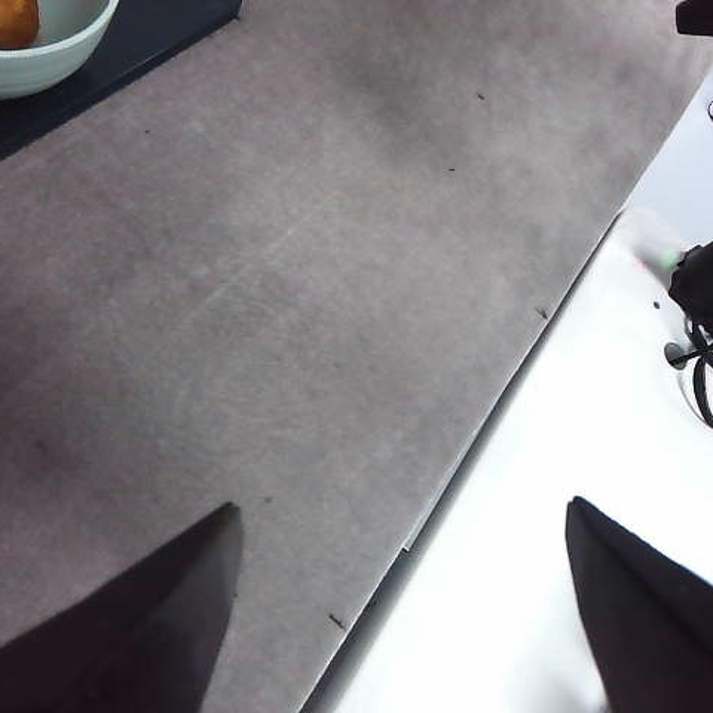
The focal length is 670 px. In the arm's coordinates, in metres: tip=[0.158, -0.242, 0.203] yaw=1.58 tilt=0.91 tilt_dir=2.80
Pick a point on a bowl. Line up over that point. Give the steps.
Bowl: at (31, 60)
Going straight down, the gripper lands at: (225, 623)
Error right in the picture ≈ -0.110 m
Error up in the picture ≈ 0.195 m
Picture right, in the arm's axes = (cos(yaw), sin(yaw)) = (cos(1.58), sin(1.58)) = (-0.009, 1.000)
Picture up, in the arm's axes = (-sin(yaw), cos(yaw)) = (-1.000, -0.009)
Move = error right × picture right + error up × picture up = -0.110 × (-0.009, 1.000) + 0.195 × (-1.000, -0.009) = (-0.194, -0.112) m
Target = tip + move = (0.158, -0.242) + (-0.194, -0.112) = (-0.036, -0.354) m
Length of the move = √((-0.194)² + (-0.112)²) = 0.224 m
Already lined up (within 0.02 m)? 0.224 ≥ 0.02, so no
